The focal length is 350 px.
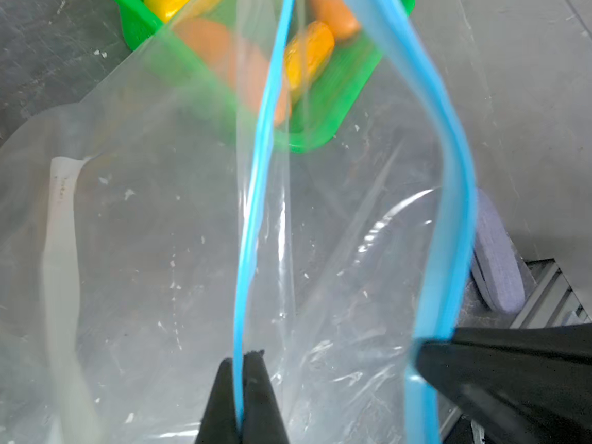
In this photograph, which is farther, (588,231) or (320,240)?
(588,231)

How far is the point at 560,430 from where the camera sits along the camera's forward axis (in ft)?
0.408

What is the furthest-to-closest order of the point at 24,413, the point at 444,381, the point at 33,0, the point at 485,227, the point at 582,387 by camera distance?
the point at 485,227 → the point at 33,0 → the point at 24,413 → the point at 444,381 → the point at 582,387

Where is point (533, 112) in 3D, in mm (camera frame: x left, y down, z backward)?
(-356, -161, -582)

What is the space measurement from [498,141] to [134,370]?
0.634 metres

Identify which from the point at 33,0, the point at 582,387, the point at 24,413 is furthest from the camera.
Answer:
the point at 33,0

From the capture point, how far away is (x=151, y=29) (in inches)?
9.81

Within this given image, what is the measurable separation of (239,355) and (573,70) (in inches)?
24.88

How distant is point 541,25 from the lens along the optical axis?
20.80 inches

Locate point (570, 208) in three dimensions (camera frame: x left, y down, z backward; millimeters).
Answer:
(-413, -25, -608)

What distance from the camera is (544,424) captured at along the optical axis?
0.124 meters

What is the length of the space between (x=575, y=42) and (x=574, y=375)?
57.4 centimetres

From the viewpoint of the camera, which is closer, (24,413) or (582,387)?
(582,387)

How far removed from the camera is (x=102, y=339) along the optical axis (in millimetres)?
266

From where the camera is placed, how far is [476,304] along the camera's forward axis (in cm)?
51.4

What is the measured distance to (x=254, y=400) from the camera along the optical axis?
0.080 meters

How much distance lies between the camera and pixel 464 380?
0.127 metres

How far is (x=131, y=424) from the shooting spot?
0.892 feet

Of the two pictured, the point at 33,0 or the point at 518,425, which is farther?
the point at 33,0

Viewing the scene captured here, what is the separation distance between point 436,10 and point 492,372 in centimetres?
64.3

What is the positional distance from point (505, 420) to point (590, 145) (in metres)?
0.578

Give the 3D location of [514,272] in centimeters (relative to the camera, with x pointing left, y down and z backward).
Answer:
(-28.1, 5.8, -51.8)

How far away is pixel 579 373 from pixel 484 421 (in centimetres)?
3.5
